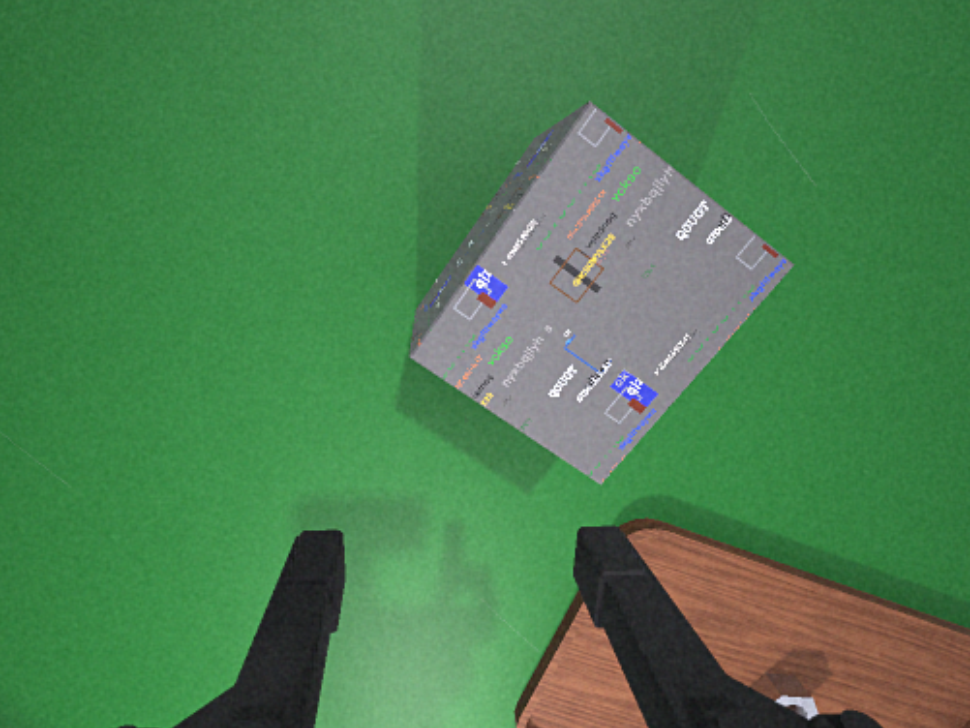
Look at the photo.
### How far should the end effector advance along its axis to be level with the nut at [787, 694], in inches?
about 5.8 inches

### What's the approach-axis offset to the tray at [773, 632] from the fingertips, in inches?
about 6.5 inches

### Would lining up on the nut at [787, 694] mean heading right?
yes

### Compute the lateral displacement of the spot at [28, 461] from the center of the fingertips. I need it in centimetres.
left: 22.3 centimetres

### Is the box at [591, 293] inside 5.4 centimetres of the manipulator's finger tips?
no

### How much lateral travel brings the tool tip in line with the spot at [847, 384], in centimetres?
right: 21.8 centimetres

